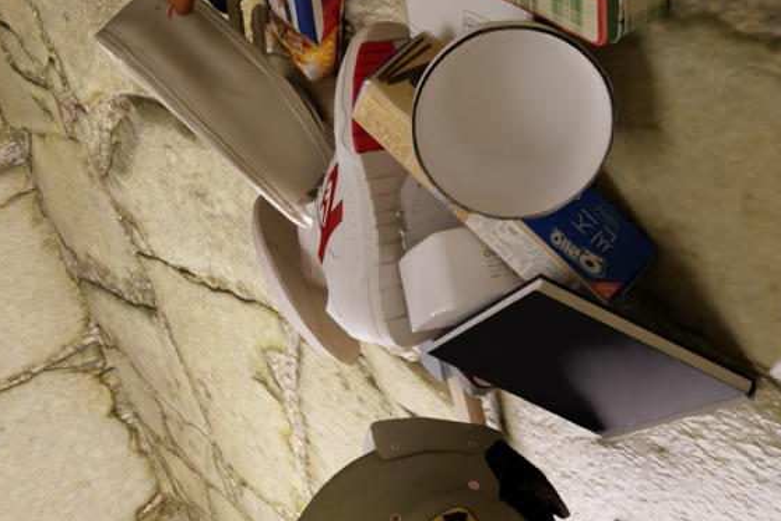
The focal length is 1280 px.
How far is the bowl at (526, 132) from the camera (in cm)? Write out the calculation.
Opposite edges: (411, 119), (615, 119)
Actual span: about 11.8 cm
Span in pixels = 615 - 411 = 204 px
Depth = focal length * actual span / span in pixels = 1280 * 11.8 / 204 = 74.0 cm
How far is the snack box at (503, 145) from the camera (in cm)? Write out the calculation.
Opposite edges: (409, 38), (650, 260)
Actual span: about 20.9 cm
Span in pixels = sqrt((650 - 409)^2 + (260 - 38)^2) = 328 px
Depth = focal length * actual span / span in pixels = 1280 * 20.9 / 328 = 81.6 cm
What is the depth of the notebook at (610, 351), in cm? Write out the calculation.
Opposite edges: (429, 349), (753, 391)
Actual span: about 21.4 cm
Span in pixels = sqrt((753 - 429)^2 + (391 - 349)^2) = 327 px
Depth = focal length * actual span / span in pixels = 1280 * 21.4 / 327 = 83.8 cm
